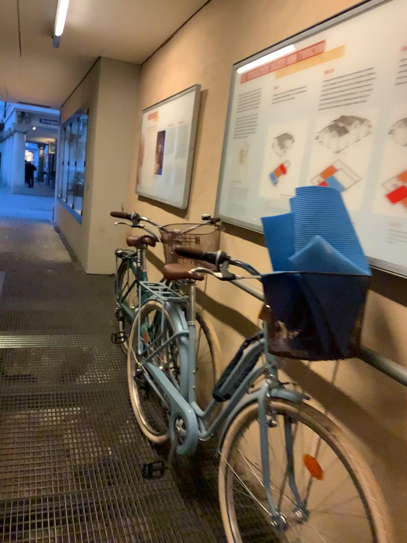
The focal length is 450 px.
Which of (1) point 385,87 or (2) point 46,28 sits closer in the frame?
(1) point 385,87

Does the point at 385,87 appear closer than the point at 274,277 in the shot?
No

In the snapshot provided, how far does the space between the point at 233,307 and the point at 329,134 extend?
1.07 metres

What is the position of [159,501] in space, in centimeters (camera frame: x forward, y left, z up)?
(192, 19, -97)

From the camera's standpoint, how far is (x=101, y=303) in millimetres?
4602

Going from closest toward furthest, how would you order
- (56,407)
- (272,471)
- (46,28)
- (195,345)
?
(272,471), (195,345), (56,407), (46,28)

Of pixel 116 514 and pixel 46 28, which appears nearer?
pixel 116 514

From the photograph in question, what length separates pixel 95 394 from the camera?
2799 mm

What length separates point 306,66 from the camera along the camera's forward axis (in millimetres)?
1904

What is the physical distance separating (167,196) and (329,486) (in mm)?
2764

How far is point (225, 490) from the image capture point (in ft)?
5.28

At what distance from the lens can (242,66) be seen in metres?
2.54

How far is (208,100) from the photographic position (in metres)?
3.15

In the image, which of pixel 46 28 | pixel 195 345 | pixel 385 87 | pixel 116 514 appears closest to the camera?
pixel 385 87

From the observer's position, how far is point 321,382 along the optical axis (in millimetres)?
1764

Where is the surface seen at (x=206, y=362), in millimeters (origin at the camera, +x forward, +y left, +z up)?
(2458, -14, -495)

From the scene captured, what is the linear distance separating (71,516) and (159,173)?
3.06m

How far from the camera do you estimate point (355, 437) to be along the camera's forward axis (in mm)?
1553

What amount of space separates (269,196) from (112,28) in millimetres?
2850

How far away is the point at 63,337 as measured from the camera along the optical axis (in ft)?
11.9

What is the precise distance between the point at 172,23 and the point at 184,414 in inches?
132

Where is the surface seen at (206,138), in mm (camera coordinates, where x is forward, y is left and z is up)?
(3130, -18, 920)

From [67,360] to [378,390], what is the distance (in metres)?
2.29
